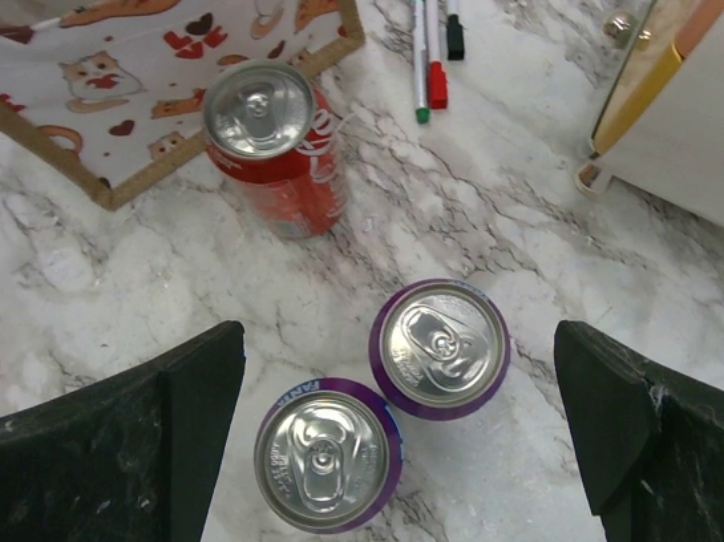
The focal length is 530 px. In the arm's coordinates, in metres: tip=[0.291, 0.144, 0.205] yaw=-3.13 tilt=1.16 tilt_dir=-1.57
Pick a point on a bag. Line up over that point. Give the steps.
Bag: at (104, 81)
Where the gripper would land: (398, 360)
Gap right in the picture ≈ -0.152 m
Gap up in the picture ≈ 0.143 m
Picture right, in the arm's axes = (cos(yaw), sin(yaw)) = (cos(-3.13), sin(-3.13)) = (-1.000, -0.012)
Picture up, in the arm's axes = (-sin(yaw), cos(yaw)) = (0.012, -1.000)
Move = gap right · picture right + gap up · picture up = -0.152 · (-1.000, -0.012) + 0.143 · (0.012, -1.000) = (0.154, -0.141) m
New position = tip + move = (0.291, 0.144) + (0.154, -0.141) = (0.445, 0.003) m
Distance to move = √(0.154² + (-0.141)²) = 0.209 m
Lined up already (within 0.02 m)? 0.209 ≥ 0.02, so no
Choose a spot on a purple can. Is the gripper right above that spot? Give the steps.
Purple can: at (440, 338)
Where the gripper would land: (398, 360)
Gap right in the picture ≈ 0.018 m
Gap up in the picture ≈ 0.010 m
Picture right, in the arm's axes = (cos(yaw), sin(yaw)) = (cos(-3.13), sin(-3.13)) = (-1.000, -0.012)
Picture up, in the arm's axes = (-sin(yaw), cos(yaw)) = (0.012, -1.000)
Move = gap right · picture right + gap up · picture up = 0.018 · (-1.000, -0.012) + 0.010 · (0.012, -1.000) = (-0.018, -0.010) m
New position = tip + move = (0.291, 0.144) + (-0.018, -0.010) = (0.273, 0.134) m
Distance to move = √((-0.018)² + (-0.010)²) = 0.021 m
Lined up (within 0.02 m)? 0.021 ≥ 0.02, so no
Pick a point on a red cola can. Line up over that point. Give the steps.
Red cola can: at (271, 125)
Where the gripper would land: (398, 360)
Gap right in the picture ≈ -0.062 m
Gap up in the picture ≈ 0.110 m
Picture right, in the arm's axes = (cos(yaw), sin(yaw)) = (cos(-3.13), sin(-3.13)) = (-1.000, -0.012)
Picture up, in the arm's axes = (-sin(yaw), cos(yaw)) = (0.012, -1.000)
Move = gap right · picture right + gap up · picture up = -0.062 · (-1.000, -0.012) + 0.110 · (0.012, -1.000) = (0.063, -0.109) m
New position = tip + move = (0.291, 0.144) + (0.063, -0.109) = (0.354, 0.035) m
Distance to move = √(0.063² + (-0.109)²) = 0.126 m
Lined up already (within 0.02 m)? 0.126 ≥ 0.02, so no
